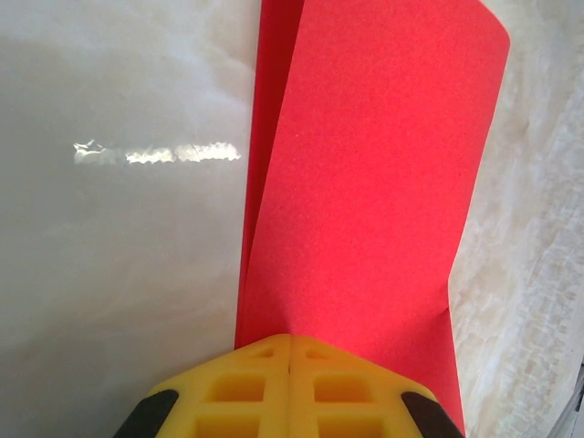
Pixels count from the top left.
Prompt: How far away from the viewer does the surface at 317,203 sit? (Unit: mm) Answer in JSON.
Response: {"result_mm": 75}

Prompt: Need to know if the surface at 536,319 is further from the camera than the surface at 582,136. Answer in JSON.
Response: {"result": true}

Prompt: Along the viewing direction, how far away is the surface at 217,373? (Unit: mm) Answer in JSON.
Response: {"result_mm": 70}

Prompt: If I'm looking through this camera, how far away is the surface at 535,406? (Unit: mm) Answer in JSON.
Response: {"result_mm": 292}

